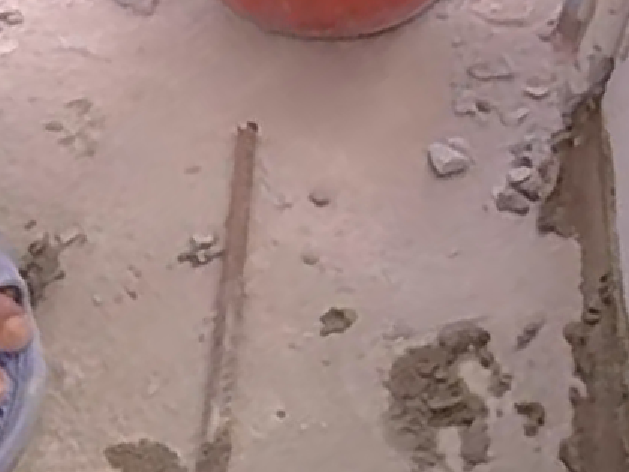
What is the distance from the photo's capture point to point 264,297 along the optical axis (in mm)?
465

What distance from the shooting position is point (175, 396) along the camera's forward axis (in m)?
0.424

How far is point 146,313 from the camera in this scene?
45.5cm

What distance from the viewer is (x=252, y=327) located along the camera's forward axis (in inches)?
17.86

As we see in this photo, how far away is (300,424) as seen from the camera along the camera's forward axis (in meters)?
0.416

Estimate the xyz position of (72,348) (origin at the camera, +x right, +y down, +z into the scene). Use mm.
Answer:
(-103, 48, 440)

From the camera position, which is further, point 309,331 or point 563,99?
point 563,99

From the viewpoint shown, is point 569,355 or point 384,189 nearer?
point 569,355

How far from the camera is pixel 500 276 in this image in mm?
473

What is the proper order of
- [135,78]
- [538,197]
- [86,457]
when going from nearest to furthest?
1. [86,457]
2. [538,197]
3. [135,78]

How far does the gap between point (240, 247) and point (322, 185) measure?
5.9 centimetres

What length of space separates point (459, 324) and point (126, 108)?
0.218 m

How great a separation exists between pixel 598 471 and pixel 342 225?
0.167m

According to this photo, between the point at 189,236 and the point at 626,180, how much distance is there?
201mm

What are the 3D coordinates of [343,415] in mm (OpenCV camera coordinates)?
(12, 73, 419)

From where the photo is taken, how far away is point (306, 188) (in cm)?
50.8

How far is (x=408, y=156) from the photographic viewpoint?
52.5 cm

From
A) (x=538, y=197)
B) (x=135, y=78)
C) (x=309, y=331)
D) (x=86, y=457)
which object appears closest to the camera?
(x=86, y=457)

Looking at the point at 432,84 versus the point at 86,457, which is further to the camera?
the point at 432,84

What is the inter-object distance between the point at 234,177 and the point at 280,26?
0.389 feet

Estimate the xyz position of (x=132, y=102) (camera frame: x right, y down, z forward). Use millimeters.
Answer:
(-97, -71, 552)

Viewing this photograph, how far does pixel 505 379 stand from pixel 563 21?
0.797 feet

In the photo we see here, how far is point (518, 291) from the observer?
1.529 feet
